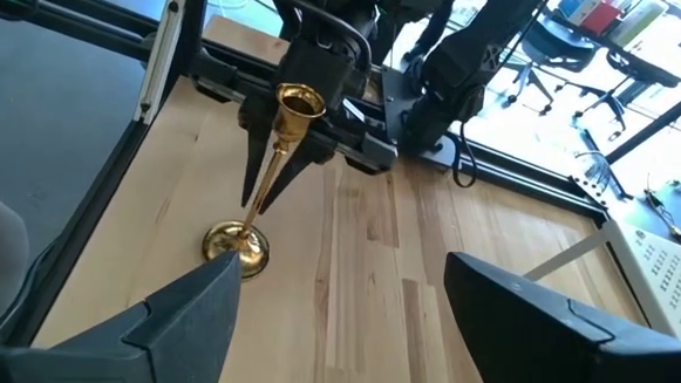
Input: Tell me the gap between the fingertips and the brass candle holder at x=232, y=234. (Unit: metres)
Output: 0.289 m
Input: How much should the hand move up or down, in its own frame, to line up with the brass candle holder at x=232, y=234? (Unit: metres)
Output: down: 0.109 m
